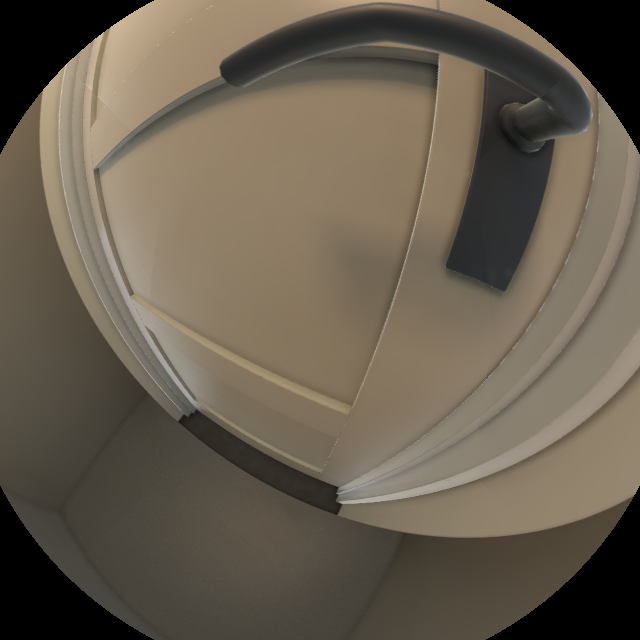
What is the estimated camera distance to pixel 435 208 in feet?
0.296

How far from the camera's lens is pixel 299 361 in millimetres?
246

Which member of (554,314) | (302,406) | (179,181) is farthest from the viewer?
(302,406)

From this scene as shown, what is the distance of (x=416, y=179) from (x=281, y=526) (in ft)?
3.316

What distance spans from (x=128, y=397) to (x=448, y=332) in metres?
1.345

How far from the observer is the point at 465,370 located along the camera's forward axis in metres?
0.140

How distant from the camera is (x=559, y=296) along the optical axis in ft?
0.219

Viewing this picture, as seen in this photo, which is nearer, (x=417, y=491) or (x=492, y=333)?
(x=492, y=333)

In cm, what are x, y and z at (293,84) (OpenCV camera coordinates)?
(-1.7, -14.8, 7.8)

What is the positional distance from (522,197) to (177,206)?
0.287 metres

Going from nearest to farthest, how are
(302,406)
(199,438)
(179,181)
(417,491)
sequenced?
(179,181), (417,491), (302,406), (199,438)

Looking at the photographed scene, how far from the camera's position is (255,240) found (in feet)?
0.551

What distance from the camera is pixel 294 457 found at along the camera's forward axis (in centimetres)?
63.2

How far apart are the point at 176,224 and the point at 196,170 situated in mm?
79

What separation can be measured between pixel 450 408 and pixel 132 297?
25.72 inches

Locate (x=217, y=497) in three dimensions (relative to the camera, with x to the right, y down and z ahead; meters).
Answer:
(-0.420, 0.728, 0.609)

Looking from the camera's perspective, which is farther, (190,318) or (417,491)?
(190,318)

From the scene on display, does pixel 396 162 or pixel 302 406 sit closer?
pixel 396 162

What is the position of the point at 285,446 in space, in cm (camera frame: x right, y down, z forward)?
(-10.4, 38.0, 57.0)

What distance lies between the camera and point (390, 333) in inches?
5.95

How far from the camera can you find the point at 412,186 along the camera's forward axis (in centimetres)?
9.9

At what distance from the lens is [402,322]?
0.464 feet

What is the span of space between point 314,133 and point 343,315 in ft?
0.453
